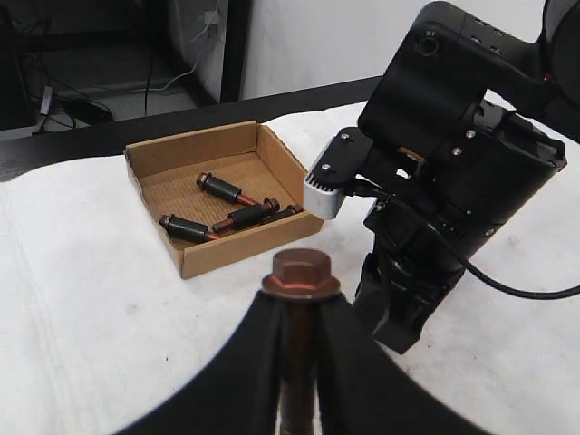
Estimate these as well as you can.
What distance separates the copper bolt at (x=299, y=275) from the camera?
[a] 22.3 centimetres
[b] 11.2 centimetres
b
How far off is the point at (x=455, y=327) from whoever took this picture?
[a] 40.6 centimetres
[b] 73.0 centimetres
[c] 236.7 centimetres
[d] 131.5 centimetres
a
I'd like the distance from the camera to the box at (x=240, y=253).
[a] 65.9 centimetres
[b] 41.0 centimetres
b
Determine the distance from the point at (x=509, y=365) to the point at (x=484, y=368).
[a] 2.5 centimetres
[b] 5.3 centimetres
[c] 1.2 centimetres
[d] 11.0 centimetres
a
Please tell me the depth of the point at (x=30, y=338) as seen from the camera.
[a] 53.0 centimetres
[b] 33.4 centimetres
b
Which is closer: the point at (x=237, y=128), the point at (x=509, y=365)?
[a] the point at (x=509, y=365)
[b] the point at (x=237, y=128)
a
quick check: the point at (x=484, y=368) or the point at (x=453, y=135) closer to cam?
[a] the point at (x=484, y=368)
[b] the point at (x=453, y=135)
b
